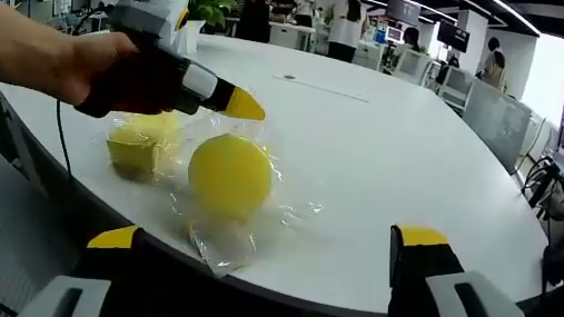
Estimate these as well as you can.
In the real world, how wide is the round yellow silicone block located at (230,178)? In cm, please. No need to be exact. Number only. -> 8
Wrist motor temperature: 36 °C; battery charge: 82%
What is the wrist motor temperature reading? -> 36 °C
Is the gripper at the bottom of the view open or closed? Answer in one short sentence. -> The gripper is open.
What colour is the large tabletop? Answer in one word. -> White
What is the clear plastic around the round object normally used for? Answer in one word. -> Wrapping
